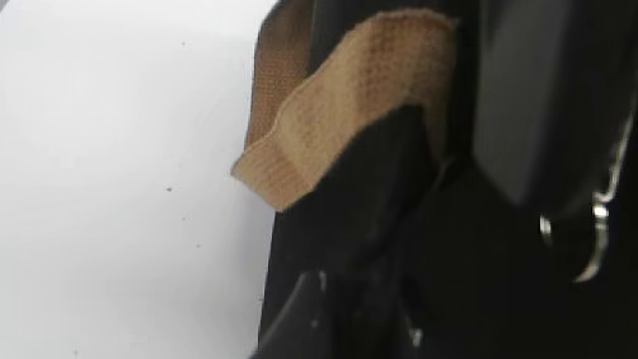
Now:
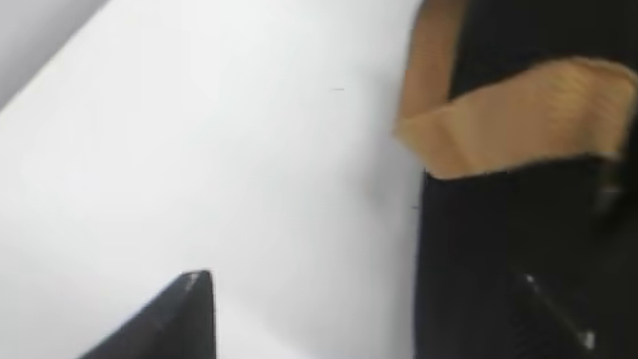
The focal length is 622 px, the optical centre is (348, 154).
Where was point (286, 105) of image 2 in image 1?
[126, 207]
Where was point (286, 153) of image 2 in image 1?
[137, 259]
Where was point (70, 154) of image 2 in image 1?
out of view
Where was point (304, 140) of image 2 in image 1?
[154, 239]
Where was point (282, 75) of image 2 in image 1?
[116, 177]
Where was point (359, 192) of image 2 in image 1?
[226, 277]
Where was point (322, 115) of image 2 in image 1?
[168, 206]
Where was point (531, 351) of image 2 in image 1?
on the gripper
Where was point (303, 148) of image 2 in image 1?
[154, 248]
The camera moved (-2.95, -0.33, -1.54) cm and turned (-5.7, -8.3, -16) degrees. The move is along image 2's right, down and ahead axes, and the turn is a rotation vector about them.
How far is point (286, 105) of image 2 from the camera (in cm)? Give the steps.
In image 1: (126, 207)
Lens distortion: small
With the camera's turn undone = (126, 207) rotated by (5.7, 8.3, 16) degrees = (225, 96)
Shift in x = 225 - 286 = -61 px
Pixels from centre = 225 - 348 = -123 px
Depth = (focal length * move right - pixels from centre * move ahead) / shift = (622 * (-2.95) - (-123) * (-1.54)) / (-61) = (-1834.9 - 189.42) / (-61) = -2024.32 / (-61) = 33.2 cm
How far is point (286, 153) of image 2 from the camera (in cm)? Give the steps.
In image 1: (137, 259)
Lens distortion: small
With the camera's turn undone = (137, 259) rotated by (5.7, 8.3, 16) degrees = (222, 147)
Shift in x = 222 - 286 = -64 px
Pixels from centre = 222 - 348 = -126 px
Depth = (focal length * move right - pixels from centre * move ahead) / shift = (622 * (-2.95) - (-126) * (-1.54)) / (-64) = (-1834.9 - 194.04) / (-64) = -2028.94 / (-64) = 31.7 cm
